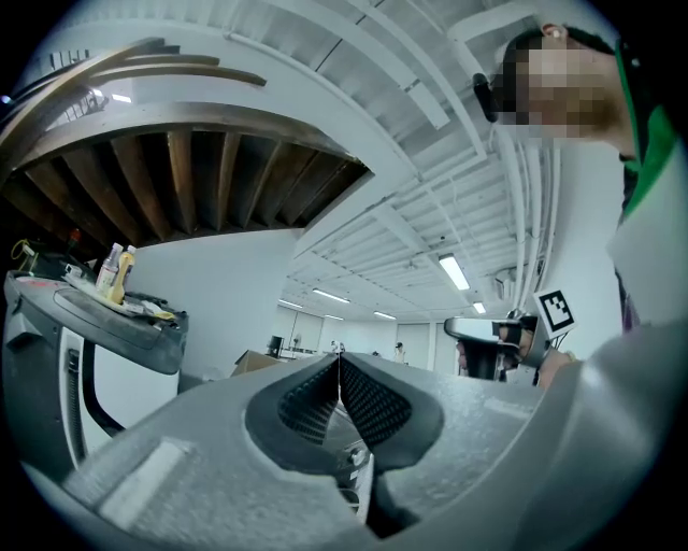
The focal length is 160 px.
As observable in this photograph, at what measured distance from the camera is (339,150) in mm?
946

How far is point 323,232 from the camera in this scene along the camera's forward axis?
6.624 feet

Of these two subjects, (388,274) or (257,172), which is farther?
(388,274)

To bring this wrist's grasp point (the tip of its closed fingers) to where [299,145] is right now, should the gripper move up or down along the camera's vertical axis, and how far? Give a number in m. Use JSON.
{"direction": "up", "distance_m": 0.893}

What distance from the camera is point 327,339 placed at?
22.225 ft

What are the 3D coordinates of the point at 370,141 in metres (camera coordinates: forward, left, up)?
(0.914, -0.194, 0.902)

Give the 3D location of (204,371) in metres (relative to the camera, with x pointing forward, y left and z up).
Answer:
(1.016, 1.171, -0.835)

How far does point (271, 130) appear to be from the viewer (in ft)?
2.07

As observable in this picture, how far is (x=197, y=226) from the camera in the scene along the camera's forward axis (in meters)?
1.31

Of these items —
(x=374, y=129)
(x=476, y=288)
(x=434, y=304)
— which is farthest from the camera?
(x=434, y=304)

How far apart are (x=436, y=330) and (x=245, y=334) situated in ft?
19.82

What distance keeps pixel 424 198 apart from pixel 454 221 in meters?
0.57

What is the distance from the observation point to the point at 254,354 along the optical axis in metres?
1.21

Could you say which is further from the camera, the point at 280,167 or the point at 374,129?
the point at 280,167

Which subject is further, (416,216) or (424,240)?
(424,240)

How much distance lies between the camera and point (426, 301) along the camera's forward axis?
485.7cm

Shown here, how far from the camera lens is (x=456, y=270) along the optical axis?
6.586 ft

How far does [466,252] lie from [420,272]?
129.9 centimetres

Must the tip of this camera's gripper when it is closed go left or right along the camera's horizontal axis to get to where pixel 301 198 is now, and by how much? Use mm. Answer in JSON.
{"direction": "left", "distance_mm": 419}

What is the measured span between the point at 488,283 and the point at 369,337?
457.7cm

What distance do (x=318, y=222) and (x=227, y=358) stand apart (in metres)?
1.82

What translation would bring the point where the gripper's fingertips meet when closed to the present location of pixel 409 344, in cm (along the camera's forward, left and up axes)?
(551.8, -254.5, -263.4)

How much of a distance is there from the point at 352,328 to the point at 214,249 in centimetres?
615.1

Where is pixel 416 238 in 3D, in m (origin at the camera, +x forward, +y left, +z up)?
(2.010, -0.988, 0.476)

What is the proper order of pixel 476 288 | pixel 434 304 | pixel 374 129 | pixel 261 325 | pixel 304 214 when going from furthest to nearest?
pixel 434 304
pixel 476 288
pixel 304 214
pixel 261 325
pixel 374 129

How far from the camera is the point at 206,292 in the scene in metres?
1.36

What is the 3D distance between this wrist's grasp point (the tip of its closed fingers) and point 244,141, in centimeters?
120.7
